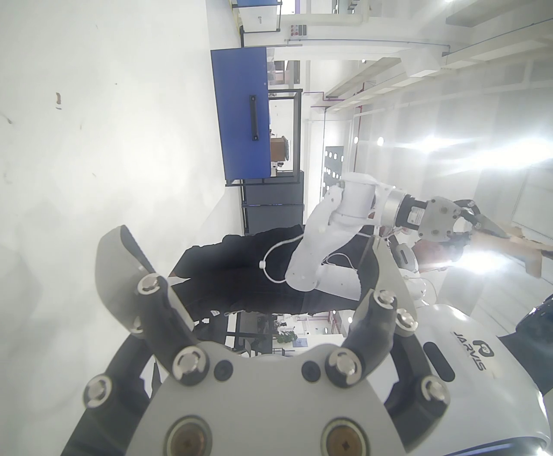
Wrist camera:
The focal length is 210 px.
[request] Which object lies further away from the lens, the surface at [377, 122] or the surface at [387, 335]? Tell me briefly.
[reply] The surface at [377, 122], I'd say.
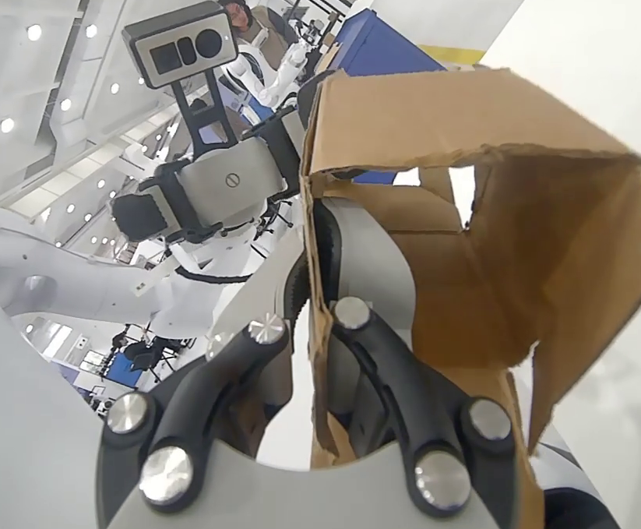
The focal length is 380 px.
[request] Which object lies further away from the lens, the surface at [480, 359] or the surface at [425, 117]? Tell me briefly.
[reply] The surface at [480, 359], I'd say.
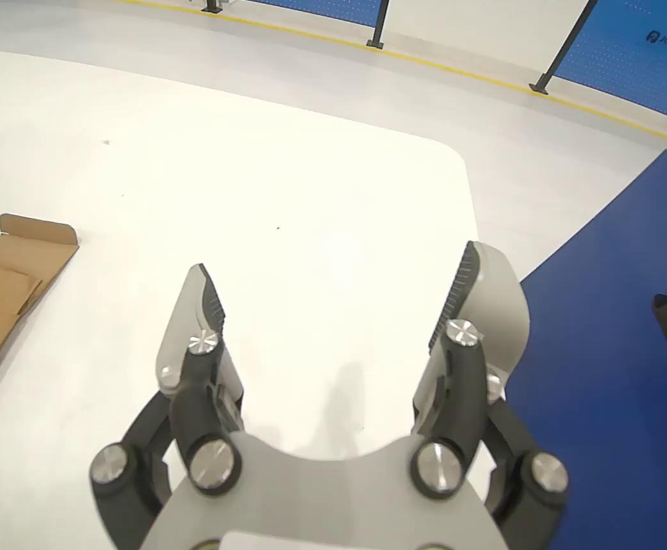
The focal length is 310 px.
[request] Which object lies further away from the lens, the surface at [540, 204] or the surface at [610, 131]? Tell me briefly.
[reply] The surface at [610, 131], I'd say.
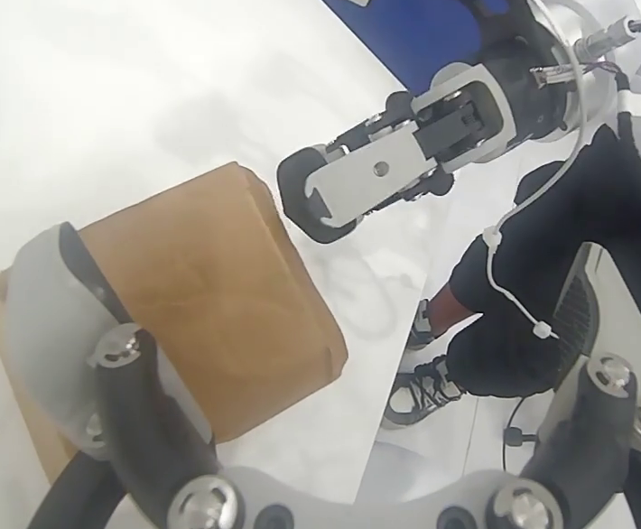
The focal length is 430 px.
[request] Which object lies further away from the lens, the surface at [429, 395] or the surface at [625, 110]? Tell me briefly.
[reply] The surface at [429, 395], I'd say.
